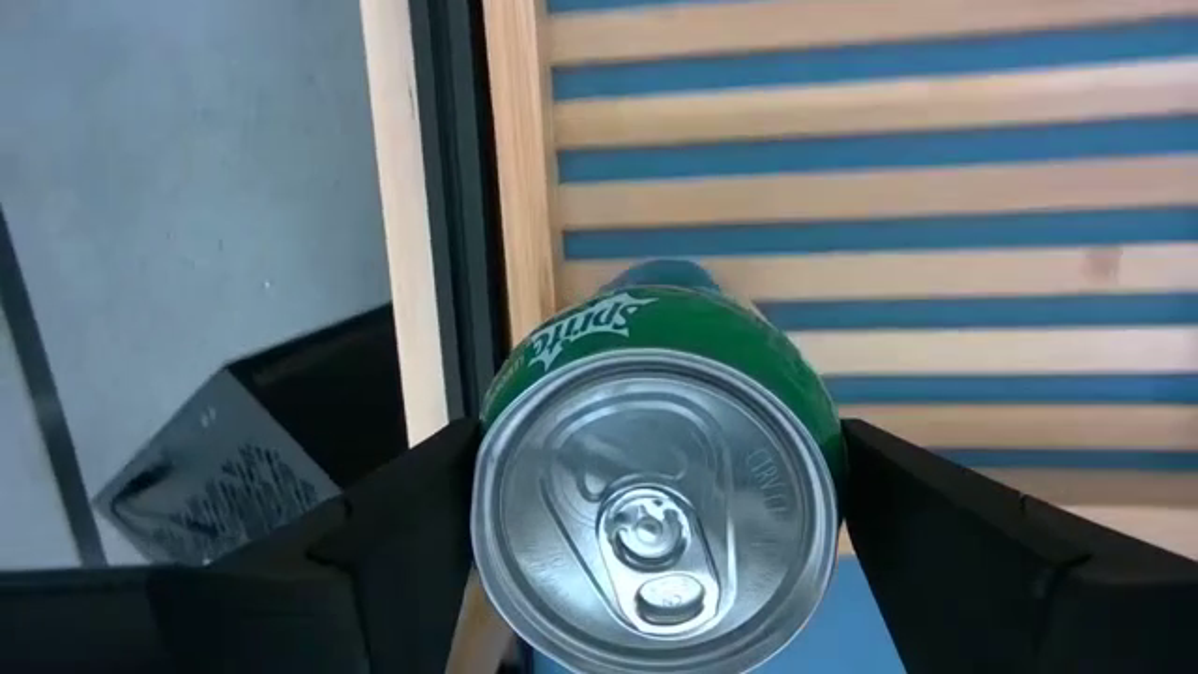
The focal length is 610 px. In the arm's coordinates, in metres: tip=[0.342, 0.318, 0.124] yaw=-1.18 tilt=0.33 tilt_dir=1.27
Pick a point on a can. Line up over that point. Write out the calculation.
Can: pixel (656, 521)
Going straight down, the gripper lands at: (661, 447)
Offset right in the picture: about 0.004 m
Offset up in the picture: about -0.004 m
Picture right, in the arm's axes = (cos(yaw), sin(yaw)) = (cos(-1.18), sin(-1.18)) = (0.381, -0.925)
Picture up, in the arm's axes = (-sin(yaw), cos(yaw)) = (0.925, 0.381)
Move = offset right * picture right + offset up * picture up = 0.004 * (0.381, -0.925) + (-0.004) * (0.925, 0.381) = (-0.002, -0.005) m
Target = tip + move = (0.342, 0.318) + (-0.002, -0.005) = (0.340, 0.313) m
Length of the move = sqrt((-0.002)^2 + (-0.005)^2) = 0.005 m
Lined up to begin with (within 0.02 m)? 0.005 < 0.02, so yes
